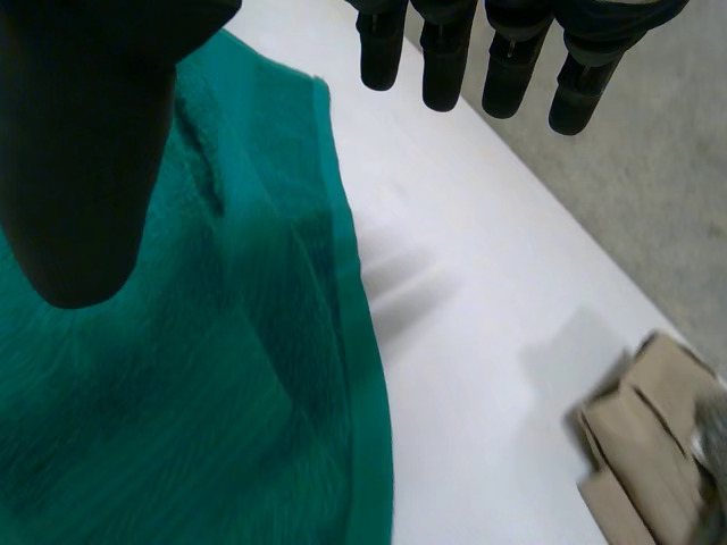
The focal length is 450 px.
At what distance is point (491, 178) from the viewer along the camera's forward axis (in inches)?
19.92

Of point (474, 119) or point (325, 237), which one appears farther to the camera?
point (474, 119)

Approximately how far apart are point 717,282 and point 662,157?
164 mm

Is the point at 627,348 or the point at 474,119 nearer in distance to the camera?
the point at 627,348

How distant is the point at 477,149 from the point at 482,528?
1.445ft

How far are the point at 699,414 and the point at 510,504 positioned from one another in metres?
0.182

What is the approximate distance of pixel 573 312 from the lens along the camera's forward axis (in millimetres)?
401

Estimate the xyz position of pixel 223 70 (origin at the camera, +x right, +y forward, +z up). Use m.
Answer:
(-0.093, 0.304, 0.135)

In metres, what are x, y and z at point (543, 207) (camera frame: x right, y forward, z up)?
(0.228, 0.553, 0.076)

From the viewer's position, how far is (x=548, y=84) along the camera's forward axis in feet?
1.902

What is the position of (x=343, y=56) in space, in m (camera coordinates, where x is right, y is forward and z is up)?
(-0.017, 0.477, 0.228)

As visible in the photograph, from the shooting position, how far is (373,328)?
23.8 centimetres

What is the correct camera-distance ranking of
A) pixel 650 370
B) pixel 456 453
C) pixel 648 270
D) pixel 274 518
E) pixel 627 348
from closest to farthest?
pixel 274 518 → pixel 456 453 → pixel 650 370 → pixel 627 348 → pixel 648 270

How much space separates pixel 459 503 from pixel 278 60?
0.355m

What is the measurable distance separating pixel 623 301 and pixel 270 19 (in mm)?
478

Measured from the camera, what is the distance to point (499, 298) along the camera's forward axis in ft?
1.123

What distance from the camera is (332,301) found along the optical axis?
0.761ft

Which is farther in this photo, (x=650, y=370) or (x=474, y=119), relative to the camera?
(x=474, y=119)

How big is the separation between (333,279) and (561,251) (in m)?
0.344

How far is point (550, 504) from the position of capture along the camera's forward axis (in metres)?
0.238

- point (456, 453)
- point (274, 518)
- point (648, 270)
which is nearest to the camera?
point (274, 518)

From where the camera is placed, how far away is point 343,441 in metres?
0.188

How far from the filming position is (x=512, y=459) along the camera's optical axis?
24.4cm
